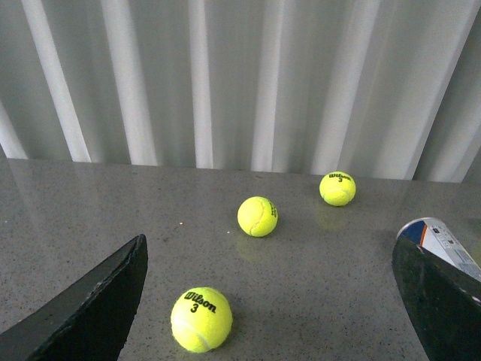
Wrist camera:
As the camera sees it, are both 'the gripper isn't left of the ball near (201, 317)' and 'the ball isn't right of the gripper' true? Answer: yes
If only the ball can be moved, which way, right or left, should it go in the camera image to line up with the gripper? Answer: right
